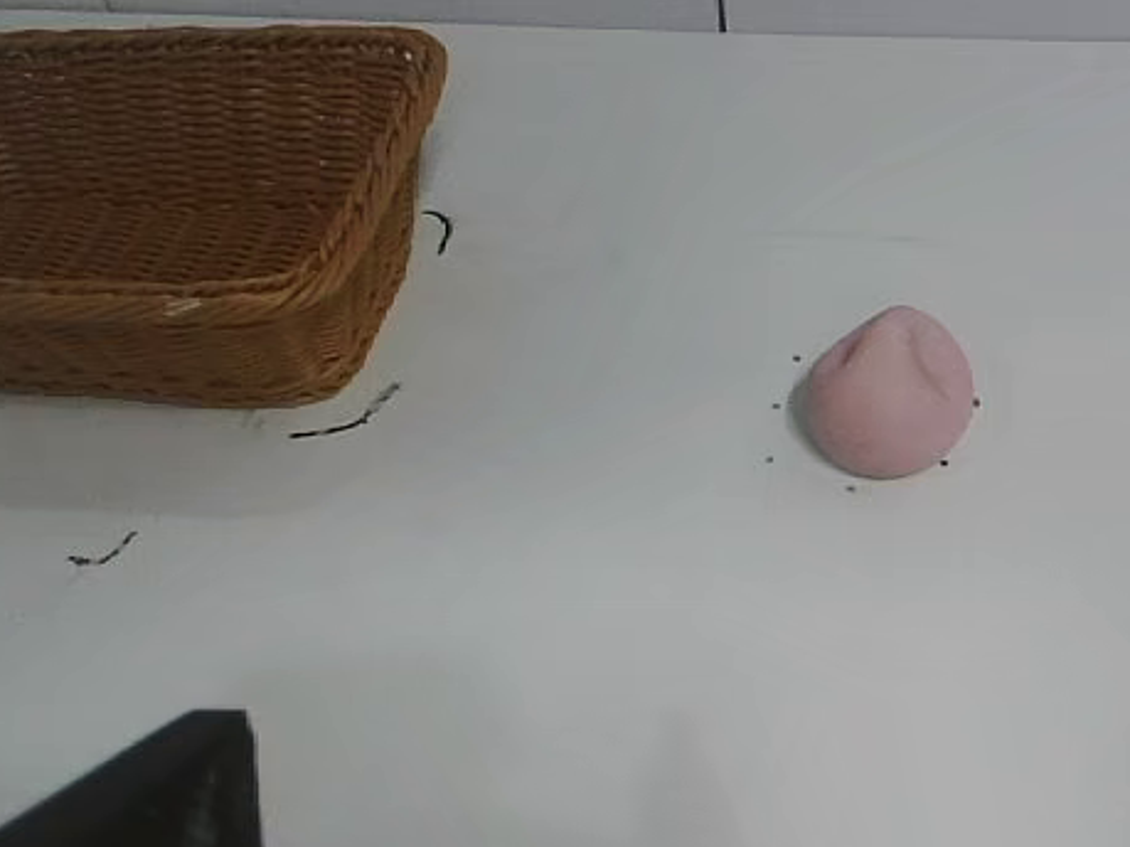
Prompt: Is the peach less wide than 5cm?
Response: no

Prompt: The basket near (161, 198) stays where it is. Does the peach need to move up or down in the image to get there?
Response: up

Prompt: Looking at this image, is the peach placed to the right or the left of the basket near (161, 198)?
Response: right

